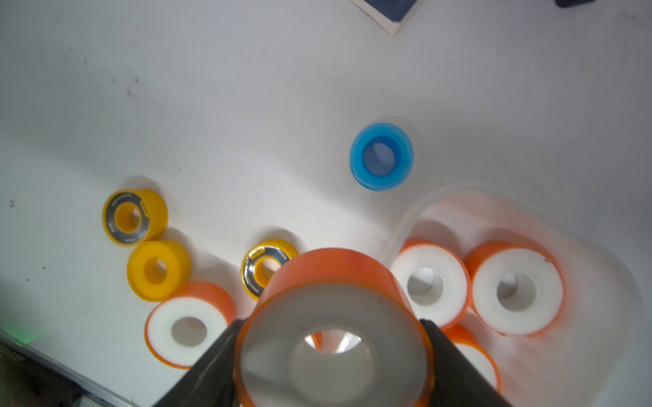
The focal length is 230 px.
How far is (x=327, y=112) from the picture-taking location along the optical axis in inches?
8.78

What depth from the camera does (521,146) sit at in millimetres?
210

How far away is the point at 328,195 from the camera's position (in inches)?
8.86

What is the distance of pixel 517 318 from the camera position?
0.18 meters

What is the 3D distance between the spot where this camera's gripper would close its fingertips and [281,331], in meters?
0.03

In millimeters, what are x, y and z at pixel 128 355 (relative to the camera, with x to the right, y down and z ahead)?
(-217, 155, 248)

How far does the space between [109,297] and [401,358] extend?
31.5cm

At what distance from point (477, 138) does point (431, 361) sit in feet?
0.65

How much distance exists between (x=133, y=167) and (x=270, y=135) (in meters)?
0.15

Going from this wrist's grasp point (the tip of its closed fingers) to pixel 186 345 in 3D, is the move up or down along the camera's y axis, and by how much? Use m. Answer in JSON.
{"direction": "down", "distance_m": 0.072}

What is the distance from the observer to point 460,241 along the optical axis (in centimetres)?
21.1

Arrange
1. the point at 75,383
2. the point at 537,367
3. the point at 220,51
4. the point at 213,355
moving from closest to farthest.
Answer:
the point at 213,355, the point at 537,367, the point at 220,51, the point at 75,383

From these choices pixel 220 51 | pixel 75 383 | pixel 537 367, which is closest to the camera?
pixel 537 367

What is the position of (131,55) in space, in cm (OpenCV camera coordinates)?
(-20.4, -14.3, 23.7)

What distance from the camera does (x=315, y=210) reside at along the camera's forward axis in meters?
0.23

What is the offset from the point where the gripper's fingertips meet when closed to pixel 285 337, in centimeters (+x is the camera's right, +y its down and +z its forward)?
(-1.5, -0.7, -1.7)

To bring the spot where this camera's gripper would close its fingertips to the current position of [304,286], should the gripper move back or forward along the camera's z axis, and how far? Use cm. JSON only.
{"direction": "back", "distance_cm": 2.0}

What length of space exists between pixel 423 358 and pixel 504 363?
195mm

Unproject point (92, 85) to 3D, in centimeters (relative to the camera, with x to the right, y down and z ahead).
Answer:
(-24.9, -11.5, 24.2)

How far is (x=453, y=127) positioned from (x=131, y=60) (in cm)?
33.1

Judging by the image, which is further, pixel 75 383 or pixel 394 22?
pixel 75 383

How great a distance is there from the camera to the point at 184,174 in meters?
0.24

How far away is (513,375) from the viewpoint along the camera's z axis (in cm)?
19.5

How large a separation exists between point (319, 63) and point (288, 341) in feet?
0.73

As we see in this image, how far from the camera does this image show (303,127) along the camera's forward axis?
22.5 cm

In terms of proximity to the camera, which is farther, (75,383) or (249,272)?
(75,383)
